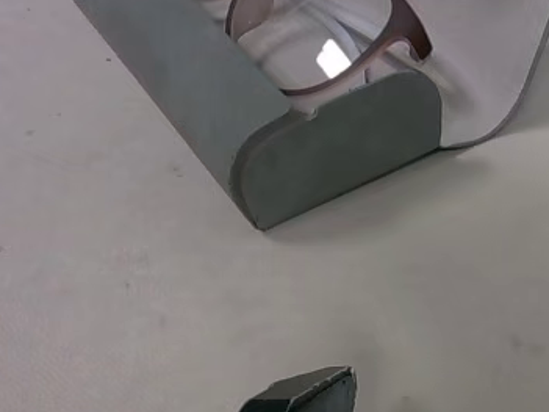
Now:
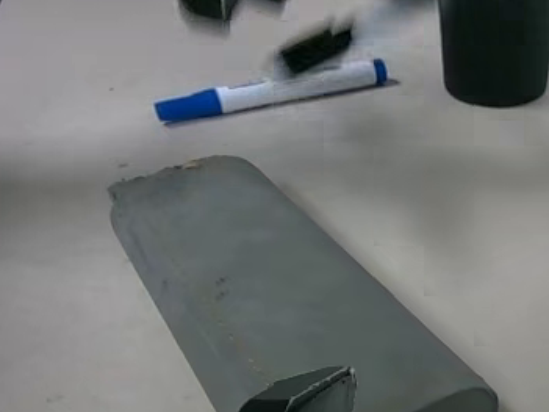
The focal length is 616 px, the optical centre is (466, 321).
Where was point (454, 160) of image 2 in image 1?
out of view
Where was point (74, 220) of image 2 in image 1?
out of view
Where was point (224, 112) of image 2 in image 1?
out of view
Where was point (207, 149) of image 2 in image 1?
out of view
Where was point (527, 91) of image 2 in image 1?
out of view
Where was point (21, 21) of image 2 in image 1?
out of view
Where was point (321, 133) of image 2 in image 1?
out of view
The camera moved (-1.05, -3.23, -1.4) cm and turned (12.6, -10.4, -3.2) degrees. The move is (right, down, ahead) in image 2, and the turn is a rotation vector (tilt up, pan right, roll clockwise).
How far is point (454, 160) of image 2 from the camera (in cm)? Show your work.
Same point in image 1: out of view, so can't triangulate
Depth ≈ 30.1 cm
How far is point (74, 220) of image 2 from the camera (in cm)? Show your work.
Same point in image 1: out of view, so can't triangulate
Depth ≈ 26.5 cm
